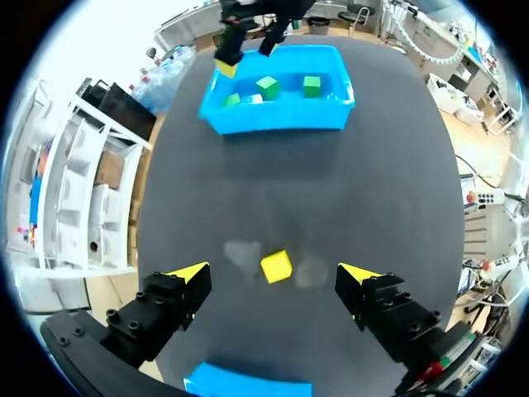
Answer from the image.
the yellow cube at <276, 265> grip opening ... 4 centimeters
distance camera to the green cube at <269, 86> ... 26 centimeters
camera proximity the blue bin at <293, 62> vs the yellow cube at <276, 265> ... The yellow cube
